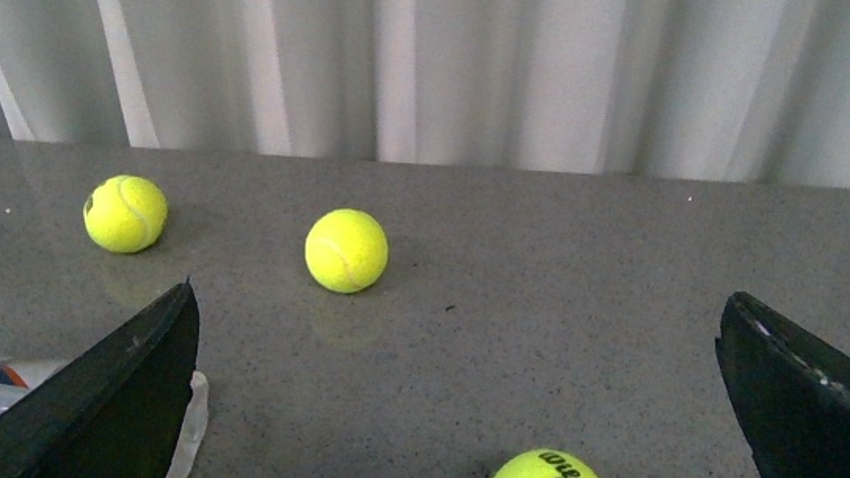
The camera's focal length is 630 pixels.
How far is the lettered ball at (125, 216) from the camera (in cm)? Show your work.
Physical size: about 6.7 cm
Edges: (125, 176), (125, 253)
Size in pixels = 253 - 176 = 77 px
Distance from the camera = focal length * physical size / size in pixels = 630 * 6.7 / 77 = 54.8 cm
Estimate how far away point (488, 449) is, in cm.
39.4
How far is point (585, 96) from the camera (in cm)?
65.4
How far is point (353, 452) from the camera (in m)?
0.393
